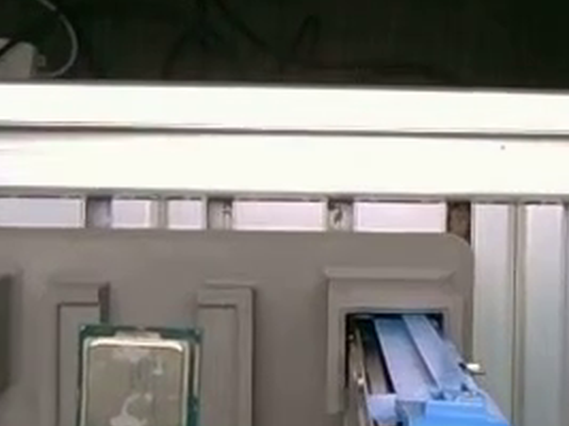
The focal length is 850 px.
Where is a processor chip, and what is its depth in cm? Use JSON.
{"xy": [137, 373], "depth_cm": 25.8}
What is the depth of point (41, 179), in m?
0.275
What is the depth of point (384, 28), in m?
1.110
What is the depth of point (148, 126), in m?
0.278
